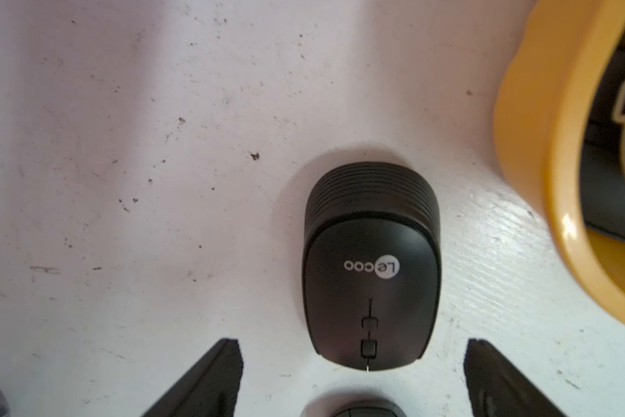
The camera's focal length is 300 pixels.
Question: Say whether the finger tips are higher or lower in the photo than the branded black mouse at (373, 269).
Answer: lower

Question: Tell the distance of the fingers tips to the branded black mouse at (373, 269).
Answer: 1.1 inches

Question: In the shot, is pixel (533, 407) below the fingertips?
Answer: yes

